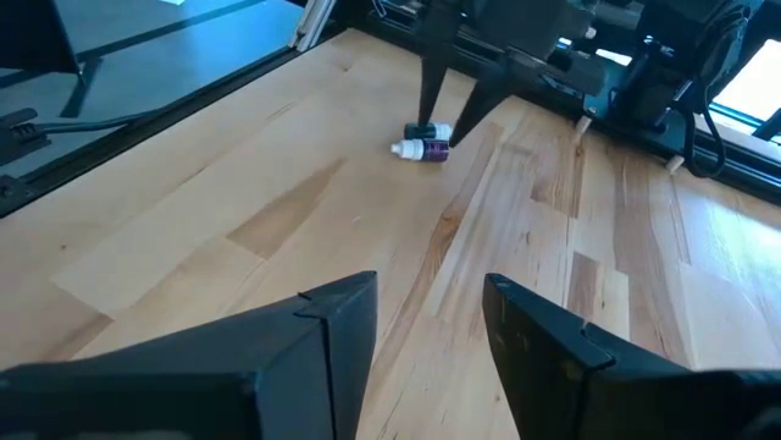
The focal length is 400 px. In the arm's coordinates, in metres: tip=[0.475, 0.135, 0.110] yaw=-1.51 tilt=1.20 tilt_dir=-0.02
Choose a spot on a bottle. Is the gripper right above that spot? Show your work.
Bottle: at (427, 150)
Going straight down, the gripper lands at: (369, 434)
Gap right in the image ≈ 0.033 m
Gap up in the image ≈ 0.213 m
Image right, in the arm's axes = (cos(yaw), sin(yaw)) = (cos(-1.51), sin(-1.51)) = (0.061, -0.998)
Image up, in the arm's axes = (-sin(yaw), cos(yaw)) = (0.998, 0.061)
Move = gap right × image right + gap up × image up = 0.033 × (0.061, -0.998) + 0.213 × (0.998, 0.061) = (0.215, -0.020) m
Goal = tip + move = (0.475, 0.135) + (0.215, -0.020) = (0.690, 0.115) m
Length of the move = √(0.215² + (-0.020)²) = 0.216 m
Lined up (within 0.02 m)? 0.216 ≥ 0.02, so no
